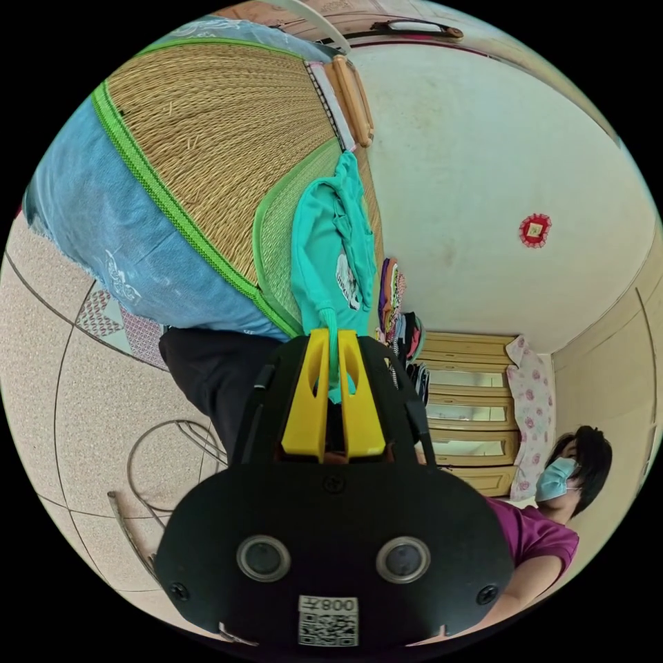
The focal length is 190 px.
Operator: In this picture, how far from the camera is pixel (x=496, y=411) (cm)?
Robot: Approx. 169.7cm.
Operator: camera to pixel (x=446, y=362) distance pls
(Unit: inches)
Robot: Approx. 83.8in.
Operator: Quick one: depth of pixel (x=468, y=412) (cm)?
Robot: Approx. 183.0cm.
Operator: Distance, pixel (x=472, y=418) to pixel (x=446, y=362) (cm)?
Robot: Approx. 75.4cm.
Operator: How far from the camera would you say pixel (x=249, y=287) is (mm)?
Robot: Approx. 225mm.
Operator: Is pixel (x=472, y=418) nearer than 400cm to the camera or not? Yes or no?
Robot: Yes.
